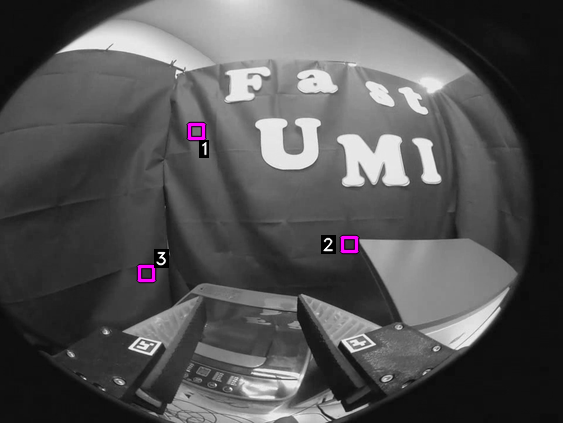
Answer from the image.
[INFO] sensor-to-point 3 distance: 43.9 centimetres
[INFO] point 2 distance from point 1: 54.6 centimetres
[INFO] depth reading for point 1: 46.6 centimetres
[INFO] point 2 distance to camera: 47.3 centimetres
